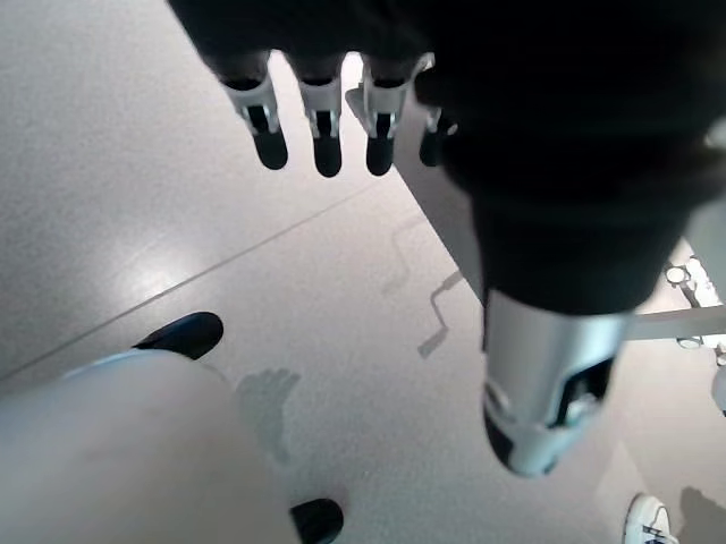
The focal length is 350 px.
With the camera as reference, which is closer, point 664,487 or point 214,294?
point 214,294

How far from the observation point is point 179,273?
60.1 centimetres

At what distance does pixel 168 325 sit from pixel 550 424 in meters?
0.603

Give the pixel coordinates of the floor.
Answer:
(136, 227)

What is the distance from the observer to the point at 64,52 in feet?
2.099

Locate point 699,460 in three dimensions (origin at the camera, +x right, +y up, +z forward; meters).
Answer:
(0.898, -0.467, 0.953)

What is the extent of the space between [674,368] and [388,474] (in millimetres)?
921

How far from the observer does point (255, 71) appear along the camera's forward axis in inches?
4.46

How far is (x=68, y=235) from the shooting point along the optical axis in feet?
1.838

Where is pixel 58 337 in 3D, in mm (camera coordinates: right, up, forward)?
(-454, -69, 519)

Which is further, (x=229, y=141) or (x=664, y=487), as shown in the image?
(x=664, y=487)

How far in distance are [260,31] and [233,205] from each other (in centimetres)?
63.8

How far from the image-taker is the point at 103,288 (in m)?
0.557

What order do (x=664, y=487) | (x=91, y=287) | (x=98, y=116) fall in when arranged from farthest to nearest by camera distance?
(x=664, y=487)
(x=98, y=116)
(x=91, y=287)

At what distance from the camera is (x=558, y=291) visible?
0.072 m

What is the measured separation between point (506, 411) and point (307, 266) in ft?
2.013

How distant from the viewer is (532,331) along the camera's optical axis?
79mm

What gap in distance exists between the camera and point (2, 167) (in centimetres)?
55.3
